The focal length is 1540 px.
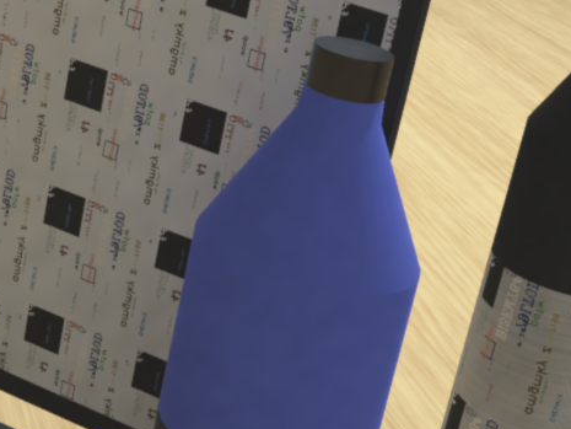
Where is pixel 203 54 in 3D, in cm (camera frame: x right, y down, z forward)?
(-3.5, -6.8, 65.3)

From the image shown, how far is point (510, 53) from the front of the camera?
2118 millimetres

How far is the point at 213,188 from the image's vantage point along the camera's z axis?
665 millimetres

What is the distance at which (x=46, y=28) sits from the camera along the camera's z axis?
2.247 ft

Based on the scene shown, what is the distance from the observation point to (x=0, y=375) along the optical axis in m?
0.74

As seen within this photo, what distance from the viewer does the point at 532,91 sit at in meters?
1.93

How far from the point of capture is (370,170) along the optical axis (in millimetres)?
557

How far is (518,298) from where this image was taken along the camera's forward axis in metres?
0.83

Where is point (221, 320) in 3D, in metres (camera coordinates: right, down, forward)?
(-0.023, 0.039, 0.560)

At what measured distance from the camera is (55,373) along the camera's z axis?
2.379 ft

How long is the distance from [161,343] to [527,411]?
0.813 feet

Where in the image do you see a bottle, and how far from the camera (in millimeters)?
(280,359), 555 millimeters
